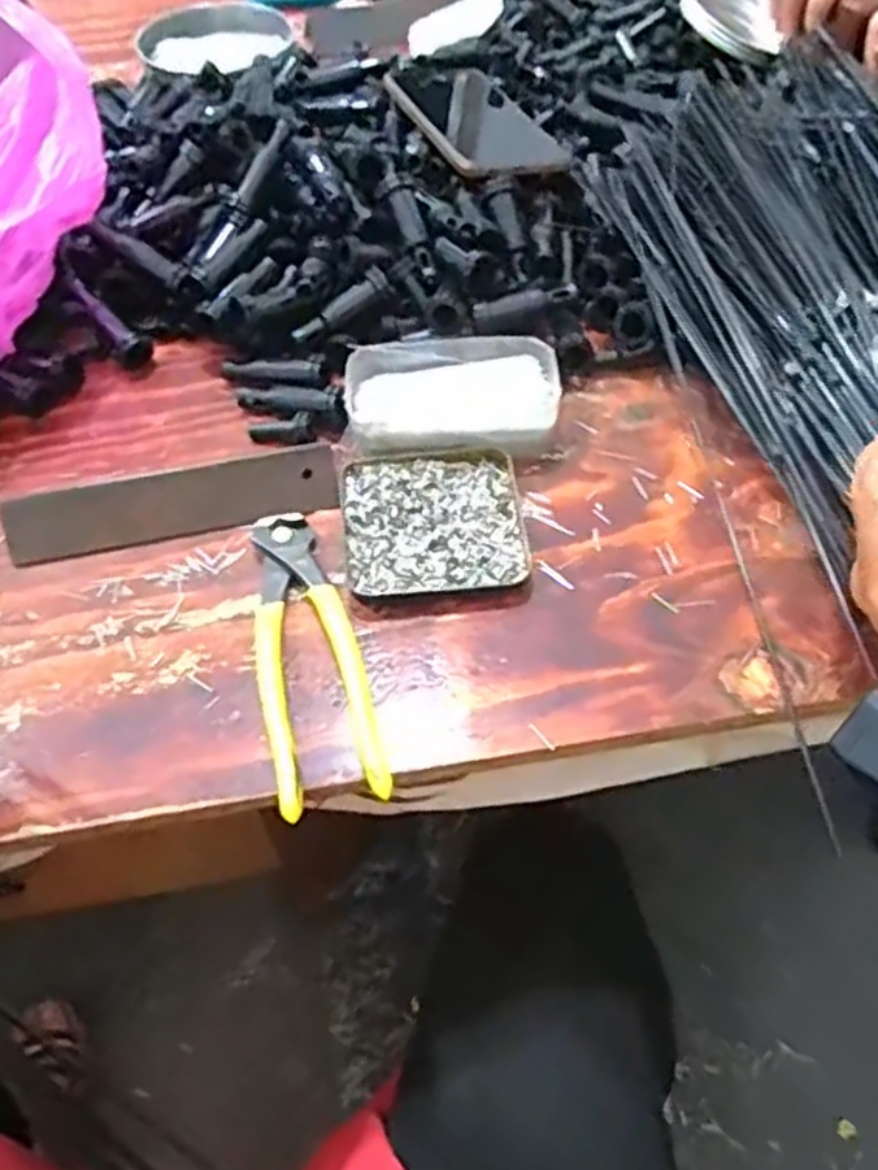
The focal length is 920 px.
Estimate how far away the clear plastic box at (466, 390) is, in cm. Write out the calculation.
Edges: (344, 397), (561, 397)
Real size across the view ≈ 12.5 cm
Size in pixels = 561 - 344 = 217 px
Distance from the camera = focal length × real size / size in pixels = 920 × 12.5 / 217 = 53.0 cm
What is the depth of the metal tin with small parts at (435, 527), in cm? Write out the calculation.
Edges: (341, 526), (526, 527)
Real size across the view ≈ 10.0 cm
Size in pixels = √((526 - 341)² + (527 - 526)²) = 185 px
Distance from the camera = focal length × real size / size in pixels = 920 × 10.0 / 185 = 49.7 cm
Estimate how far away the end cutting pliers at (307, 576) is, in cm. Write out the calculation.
Edges: (303, 516), (370, 791)
Real size across the view ≈ 13.8 cm
Size in pixels = √((370 - 303)² + (791 - 516)²) = 283 px
Distance from the camera = focal length × real size / size in pixels = 920 × 13.8 / 283 = 44.9 cm
